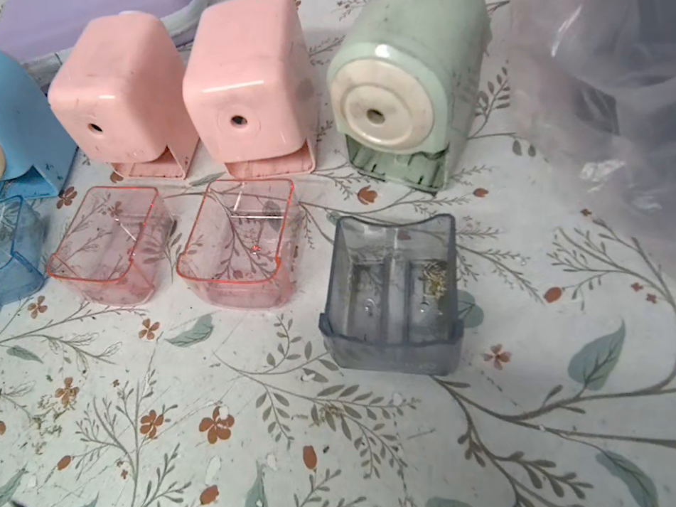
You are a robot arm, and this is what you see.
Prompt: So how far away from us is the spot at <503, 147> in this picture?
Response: roughly 0.280 metres

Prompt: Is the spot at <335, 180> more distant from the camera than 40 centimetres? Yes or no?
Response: no

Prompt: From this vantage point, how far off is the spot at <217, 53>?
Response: roughly 0.233 metres

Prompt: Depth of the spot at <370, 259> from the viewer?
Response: roughly 0.256 metres

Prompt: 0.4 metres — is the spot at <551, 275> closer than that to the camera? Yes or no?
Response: yes

